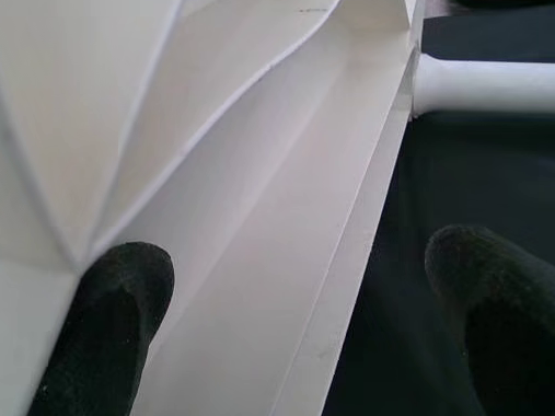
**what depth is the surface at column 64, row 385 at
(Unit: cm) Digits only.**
5.8

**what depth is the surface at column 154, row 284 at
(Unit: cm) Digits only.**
8.3

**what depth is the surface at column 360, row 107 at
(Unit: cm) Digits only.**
24.5

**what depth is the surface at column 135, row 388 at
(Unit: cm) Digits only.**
8.4

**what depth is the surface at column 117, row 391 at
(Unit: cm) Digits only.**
7.1

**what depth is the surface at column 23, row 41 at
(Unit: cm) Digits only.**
7.2

